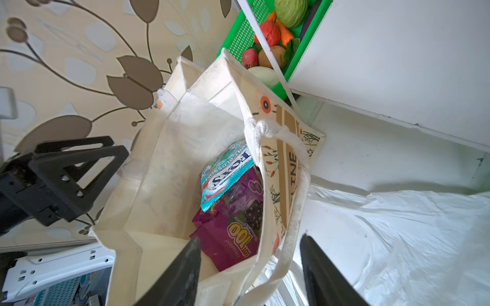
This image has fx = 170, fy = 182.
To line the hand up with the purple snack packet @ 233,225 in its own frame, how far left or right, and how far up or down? 28 millimetres to the left, 158 millimetres down
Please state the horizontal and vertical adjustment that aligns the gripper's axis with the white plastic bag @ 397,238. 249 millimetres to the right, 170 millimetres down
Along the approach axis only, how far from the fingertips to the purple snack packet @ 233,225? 148 millimetres
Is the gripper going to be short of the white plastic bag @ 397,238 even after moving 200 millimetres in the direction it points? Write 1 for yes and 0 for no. 0
